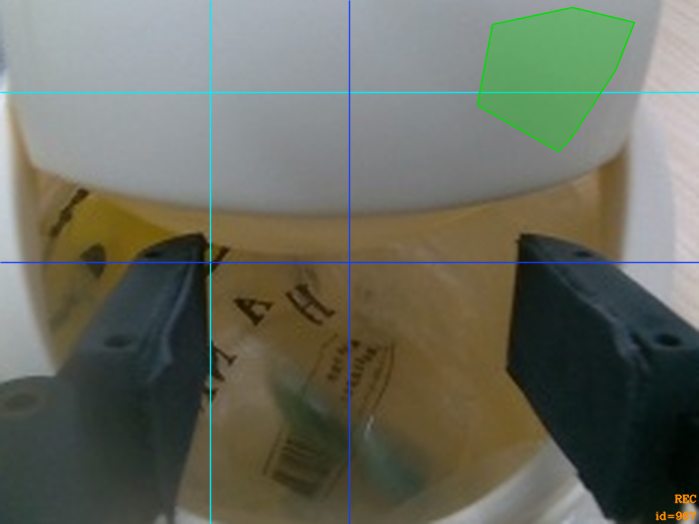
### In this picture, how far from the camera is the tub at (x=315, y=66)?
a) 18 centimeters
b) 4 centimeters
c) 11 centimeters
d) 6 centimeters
d

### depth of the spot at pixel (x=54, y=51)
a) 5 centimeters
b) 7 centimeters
b

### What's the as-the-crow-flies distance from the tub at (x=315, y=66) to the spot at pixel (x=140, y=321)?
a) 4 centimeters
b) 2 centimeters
a

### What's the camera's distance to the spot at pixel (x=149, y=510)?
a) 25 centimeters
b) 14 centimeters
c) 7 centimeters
c

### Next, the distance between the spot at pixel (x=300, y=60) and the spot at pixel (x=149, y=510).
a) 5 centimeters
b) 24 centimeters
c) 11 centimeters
a

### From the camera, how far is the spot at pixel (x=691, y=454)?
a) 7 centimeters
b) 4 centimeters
a

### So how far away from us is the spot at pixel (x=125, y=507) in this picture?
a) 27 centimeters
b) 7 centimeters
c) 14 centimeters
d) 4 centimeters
b

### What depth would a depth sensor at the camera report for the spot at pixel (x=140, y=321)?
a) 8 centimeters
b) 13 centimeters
a

